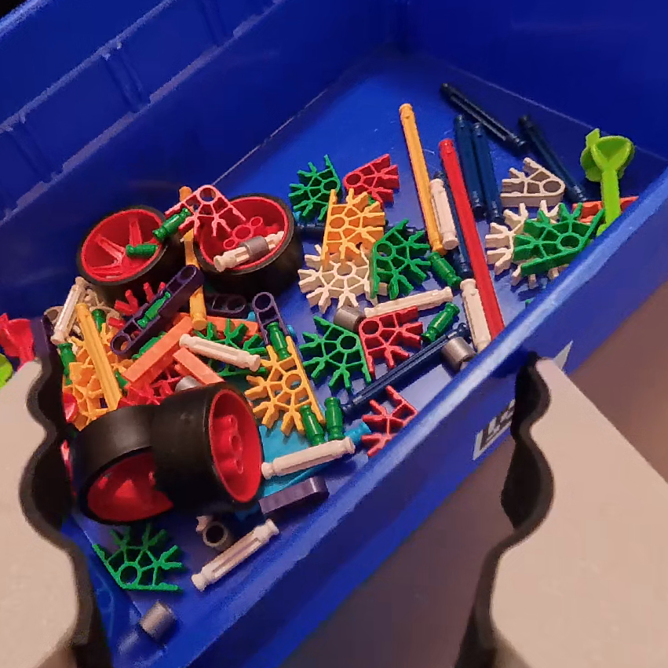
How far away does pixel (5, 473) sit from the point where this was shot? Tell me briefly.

3 inches.

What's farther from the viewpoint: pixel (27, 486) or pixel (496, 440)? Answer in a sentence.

The more distant is pixel (496, 440).

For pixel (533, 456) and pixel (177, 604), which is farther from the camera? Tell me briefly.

pixel (177, 604)

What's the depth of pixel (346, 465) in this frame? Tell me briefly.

9 inches or so.

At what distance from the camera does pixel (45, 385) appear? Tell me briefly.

4 inches, roughly.

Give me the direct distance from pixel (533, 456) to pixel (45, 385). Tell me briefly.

3 inches

